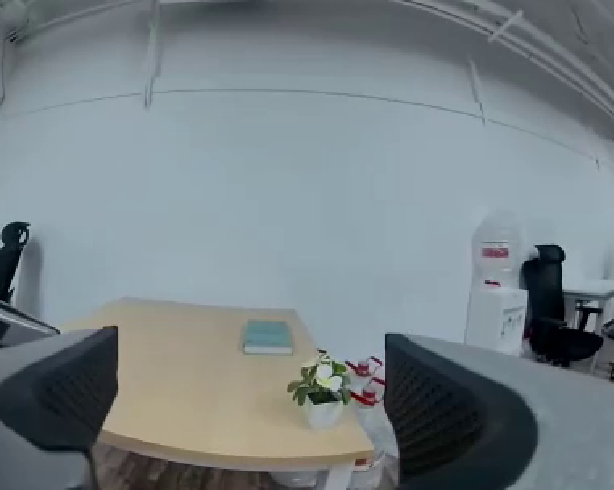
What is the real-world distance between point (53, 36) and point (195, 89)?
5.841 feet

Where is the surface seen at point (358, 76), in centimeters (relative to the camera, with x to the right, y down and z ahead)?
(40.8, -113.6, 149.1)

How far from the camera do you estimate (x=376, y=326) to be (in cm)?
149.9

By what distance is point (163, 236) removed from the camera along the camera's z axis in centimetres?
125.2

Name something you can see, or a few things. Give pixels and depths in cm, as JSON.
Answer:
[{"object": "plant", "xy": [321, 386], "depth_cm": 43.9}]

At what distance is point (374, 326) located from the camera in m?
1.498

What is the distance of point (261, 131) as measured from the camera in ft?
4.462

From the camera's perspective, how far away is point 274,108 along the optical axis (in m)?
1.375

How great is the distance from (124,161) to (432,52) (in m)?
2.491

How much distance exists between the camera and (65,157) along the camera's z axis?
3.563 feet

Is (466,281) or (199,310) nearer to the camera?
(199,310)

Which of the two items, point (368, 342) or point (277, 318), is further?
point (368, 342)

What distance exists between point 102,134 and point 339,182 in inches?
63.00

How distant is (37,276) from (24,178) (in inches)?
30.74

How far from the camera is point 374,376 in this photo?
121.2 centimetres

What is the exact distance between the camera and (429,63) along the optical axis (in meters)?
1.617

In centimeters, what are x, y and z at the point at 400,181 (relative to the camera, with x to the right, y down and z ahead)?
(60.2, -38.9, 153.2)
